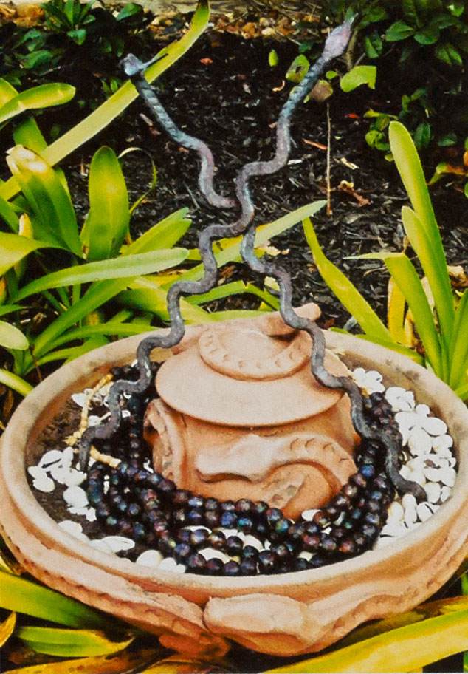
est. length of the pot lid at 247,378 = 15 centimeters
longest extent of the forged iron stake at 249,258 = 39 centimeters
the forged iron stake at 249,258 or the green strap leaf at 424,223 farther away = the green strap leaf
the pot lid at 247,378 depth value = 91 centimeters
